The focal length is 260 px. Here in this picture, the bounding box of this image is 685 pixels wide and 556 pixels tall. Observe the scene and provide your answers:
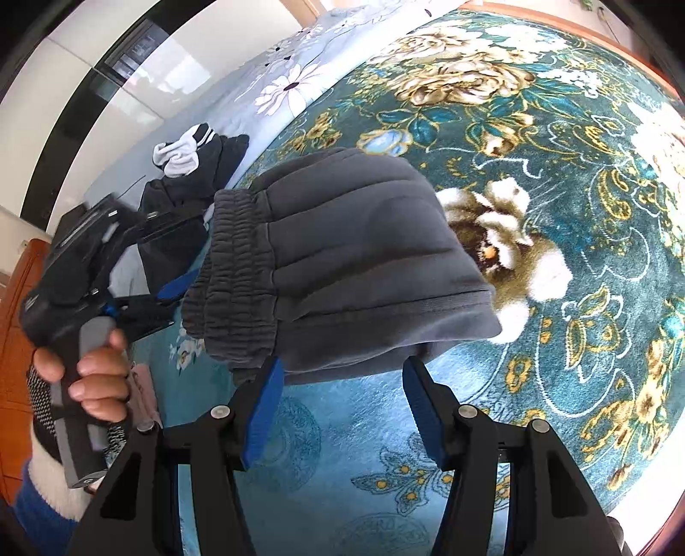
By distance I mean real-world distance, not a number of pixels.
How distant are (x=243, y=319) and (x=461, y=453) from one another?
12.9cm

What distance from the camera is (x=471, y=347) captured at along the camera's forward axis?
18.7 centimetres

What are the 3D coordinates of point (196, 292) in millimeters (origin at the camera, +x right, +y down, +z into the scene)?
(-95, -1, 155)

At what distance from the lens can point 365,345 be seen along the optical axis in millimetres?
135

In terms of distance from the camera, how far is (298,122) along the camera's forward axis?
427mm

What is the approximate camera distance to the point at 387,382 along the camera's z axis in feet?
0.696

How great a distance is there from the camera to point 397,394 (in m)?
0.204

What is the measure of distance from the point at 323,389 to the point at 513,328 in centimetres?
17.7

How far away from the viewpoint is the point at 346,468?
7.87 inches

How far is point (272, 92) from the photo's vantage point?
457 millimetres

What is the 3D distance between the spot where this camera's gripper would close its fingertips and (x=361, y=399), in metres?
0.107

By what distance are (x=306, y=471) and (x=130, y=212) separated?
0.873 ft

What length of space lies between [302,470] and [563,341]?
26.4 centimetres

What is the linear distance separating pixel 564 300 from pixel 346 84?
52.4cm

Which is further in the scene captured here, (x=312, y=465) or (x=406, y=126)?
(x=406, y=126)

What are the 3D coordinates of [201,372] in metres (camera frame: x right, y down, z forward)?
(-0.214, 0.120, 0.347)

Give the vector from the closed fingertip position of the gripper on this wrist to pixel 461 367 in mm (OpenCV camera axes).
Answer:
(94, 21, 57)

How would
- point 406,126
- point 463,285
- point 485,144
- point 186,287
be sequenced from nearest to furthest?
point 463,285 → point 186,287 → point 485,144 → point 406,126

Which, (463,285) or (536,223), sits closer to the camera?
(463,285)

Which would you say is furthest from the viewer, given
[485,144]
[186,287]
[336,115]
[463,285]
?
[336,115]

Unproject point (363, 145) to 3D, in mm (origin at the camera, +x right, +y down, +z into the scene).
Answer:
(30, -204, 320)

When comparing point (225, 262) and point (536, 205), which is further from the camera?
point (536, 205)

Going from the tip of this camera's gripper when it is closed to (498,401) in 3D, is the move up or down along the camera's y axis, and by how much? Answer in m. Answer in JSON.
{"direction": "down", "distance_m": 0.047}

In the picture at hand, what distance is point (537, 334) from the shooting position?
6.39 inches

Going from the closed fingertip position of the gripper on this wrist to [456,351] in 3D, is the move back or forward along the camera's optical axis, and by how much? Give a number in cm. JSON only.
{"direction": "forward", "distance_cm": 6.3}

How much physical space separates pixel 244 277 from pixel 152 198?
40.9 cm

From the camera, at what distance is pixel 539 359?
15.6cm
